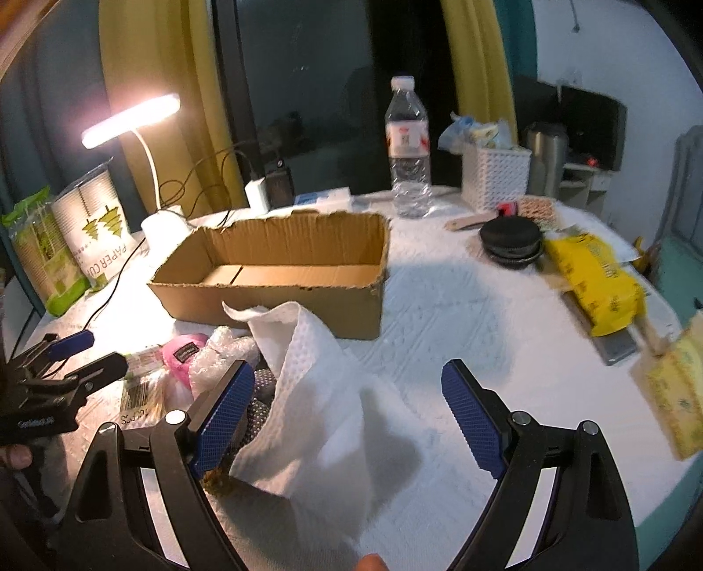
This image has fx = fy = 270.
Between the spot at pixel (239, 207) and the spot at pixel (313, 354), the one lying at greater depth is the spot at pixel (239, 207).
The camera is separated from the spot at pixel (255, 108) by sixty-seven centimetres.
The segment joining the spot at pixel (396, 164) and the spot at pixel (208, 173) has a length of fifty-one centimetres.
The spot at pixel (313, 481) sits eleven centimetres from the camera.
